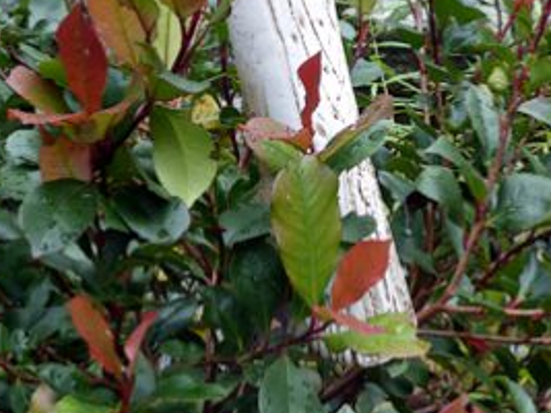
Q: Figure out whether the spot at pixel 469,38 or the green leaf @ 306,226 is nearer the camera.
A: The green leaf @ 306,226
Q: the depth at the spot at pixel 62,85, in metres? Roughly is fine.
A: Roughly 1.3 meters
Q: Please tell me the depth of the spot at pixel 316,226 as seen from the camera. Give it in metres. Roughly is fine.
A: Roughly 1.2 meters
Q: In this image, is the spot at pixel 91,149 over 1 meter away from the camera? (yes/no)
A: Yes
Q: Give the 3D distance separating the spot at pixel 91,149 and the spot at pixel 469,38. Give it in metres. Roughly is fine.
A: Roughly 0.4 meters
